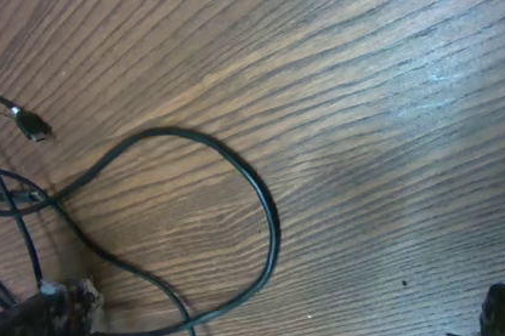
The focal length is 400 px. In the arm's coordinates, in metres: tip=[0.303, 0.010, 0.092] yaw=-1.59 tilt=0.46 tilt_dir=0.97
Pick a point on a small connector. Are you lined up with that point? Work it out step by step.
Small connector: pixel (33, 125)
Spot straight below the gripper: (375, 195)
Gap right in the picture ≈ -0.241 m
Gap up in the picture ≈ 0.024 m
Picture right, in the arm's axes = (cos(yaw), sin(yaw)) = (cos(-1.59), sin(-1.59)) = (-0.019, -1.000)
Picture up, in the arm's axes = (-sin(yaw), cos(yaw)) = (1.000, -0.019)
Move = gap right · picture right + gap up · picture up = -0.241 · (-0.019, -1.000) + 0.024 · (1.000, -0.019) = (0.029, 0.241) m
New position = tip + move = (0.303, 0.010) + (0.029, 0.241) = (0.332, 0.251) m
Length of the move = √(0.029² + 0.241²) = 0.243 m
Lined up (within 0.02 m)? 0.243 ≥ 0.02, so no
